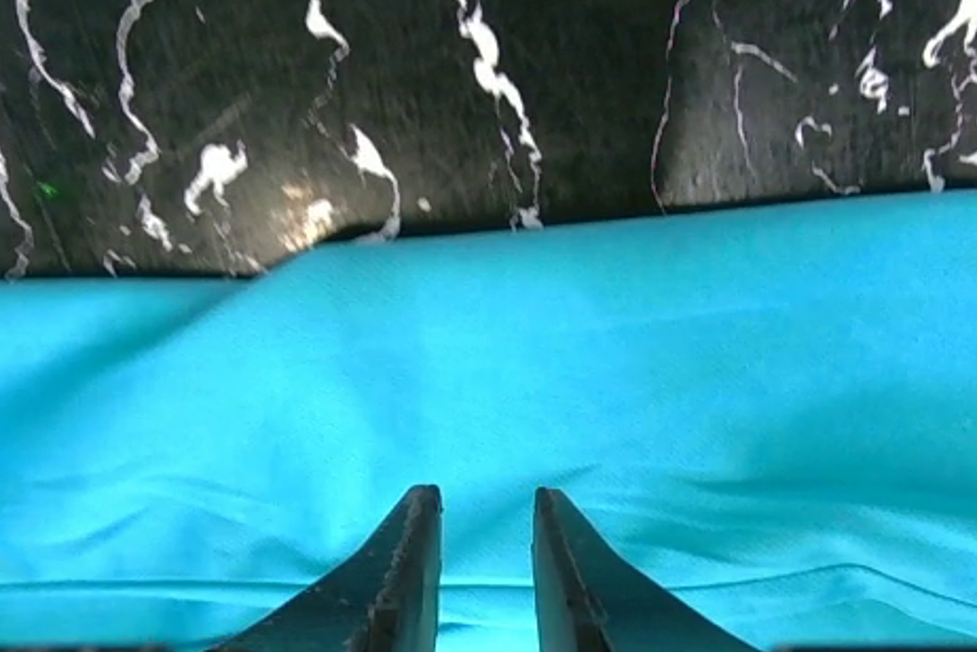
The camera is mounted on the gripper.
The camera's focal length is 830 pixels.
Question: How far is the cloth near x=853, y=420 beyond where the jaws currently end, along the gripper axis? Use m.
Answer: 0.059 meters

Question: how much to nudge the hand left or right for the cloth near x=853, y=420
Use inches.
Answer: 4.0 inches to the right

